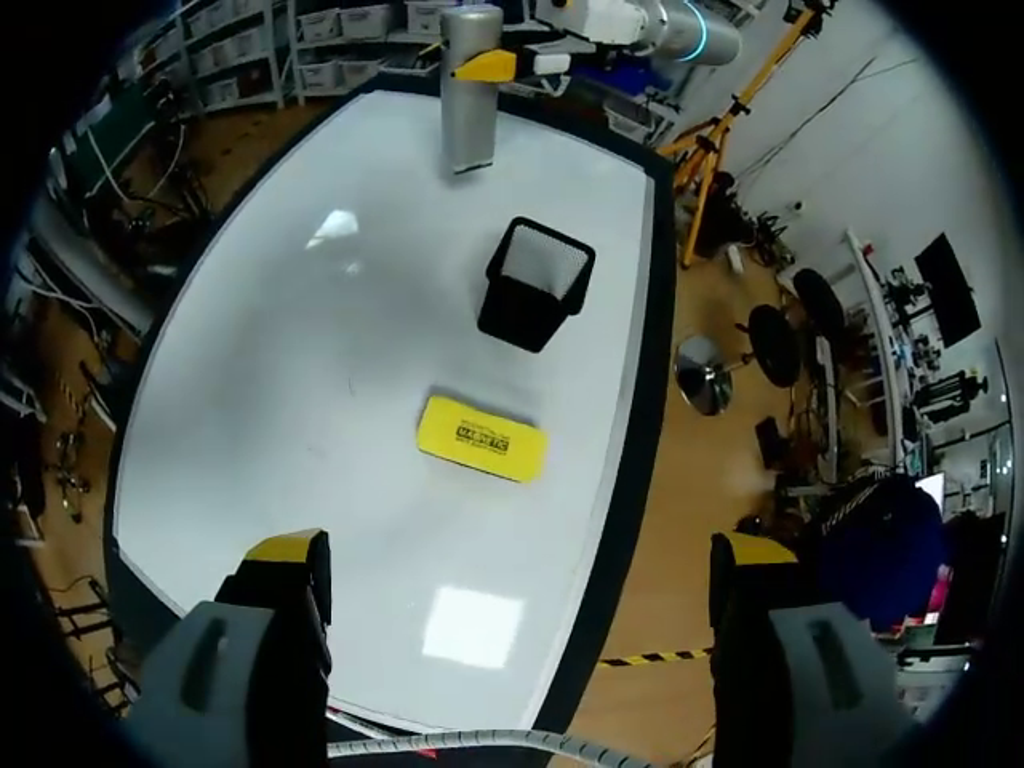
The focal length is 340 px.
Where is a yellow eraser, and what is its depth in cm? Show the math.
Position in the image: (456, 432)
Endpoints: (421, 419), (542, 460)
Apparent size = sqrt((542 - 421)**2 + (460 - 419)**2) = 128 px
Actual size ~ 11.0 cm
Depth = focal length * actual size / apparent size = 340 * 11.0 / 128 = 29.2 cm
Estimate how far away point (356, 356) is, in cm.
30.1
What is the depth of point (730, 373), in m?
1.44
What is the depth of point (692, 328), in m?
1.47
